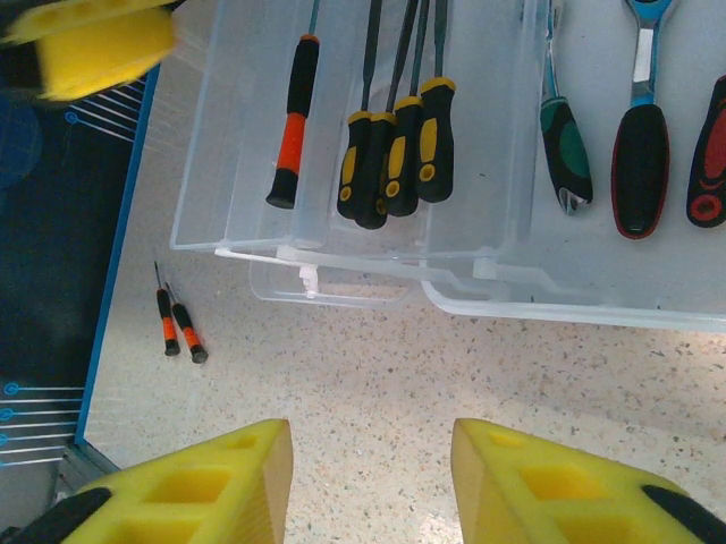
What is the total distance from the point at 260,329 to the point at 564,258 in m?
0.276

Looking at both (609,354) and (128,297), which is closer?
(609,354)

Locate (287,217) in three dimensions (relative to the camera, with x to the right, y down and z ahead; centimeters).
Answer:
(-4.1, -3.2, 23.9)

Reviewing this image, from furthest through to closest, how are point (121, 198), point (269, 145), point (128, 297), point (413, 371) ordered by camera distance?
point (121, 198) > point (128, 297) > point (413, 371) > point (269, 145)

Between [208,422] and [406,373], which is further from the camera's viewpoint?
[208,422]

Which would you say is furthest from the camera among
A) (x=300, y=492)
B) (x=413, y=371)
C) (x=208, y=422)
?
(x=208, y=422)

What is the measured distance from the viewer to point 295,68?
23.4cm

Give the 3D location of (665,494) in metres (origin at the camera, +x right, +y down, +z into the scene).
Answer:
(0.041, 0.030, 0.060)

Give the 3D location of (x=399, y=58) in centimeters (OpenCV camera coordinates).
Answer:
(1.9, -11.8, 23.8)

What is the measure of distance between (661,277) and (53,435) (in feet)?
2.745

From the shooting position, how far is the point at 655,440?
0.657 feet

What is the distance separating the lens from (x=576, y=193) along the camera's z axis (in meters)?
0.228

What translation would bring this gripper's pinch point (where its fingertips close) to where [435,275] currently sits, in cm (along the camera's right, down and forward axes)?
(3.1, -3.5, 10.9)

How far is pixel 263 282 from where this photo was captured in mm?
423

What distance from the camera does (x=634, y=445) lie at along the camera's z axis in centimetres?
20.5

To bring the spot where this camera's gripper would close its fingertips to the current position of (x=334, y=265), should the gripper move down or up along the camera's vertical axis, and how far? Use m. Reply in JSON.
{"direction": "up", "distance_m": 0.040}

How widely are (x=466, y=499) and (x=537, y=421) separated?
176mm

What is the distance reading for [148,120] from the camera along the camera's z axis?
2.399ft

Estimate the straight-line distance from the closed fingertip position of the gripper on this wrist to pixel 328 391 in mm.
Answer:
256

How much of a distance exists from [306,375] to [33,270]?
56.4cm

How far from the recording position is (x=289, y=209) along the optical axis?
22.9 centimetres

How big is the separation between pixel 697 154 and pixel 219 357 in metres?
0.415

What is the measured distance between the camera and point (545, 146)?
0.814 ft

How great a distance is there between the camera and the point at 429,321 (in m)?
0.293

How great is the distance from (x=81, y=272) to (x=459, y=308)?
727mm

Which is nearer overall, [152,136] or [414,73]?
[414,73]

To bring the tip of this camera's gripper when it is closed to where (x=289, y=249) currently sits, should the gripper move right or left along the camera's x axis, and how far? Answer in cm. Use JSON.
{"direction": "left", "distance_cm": 3.6}
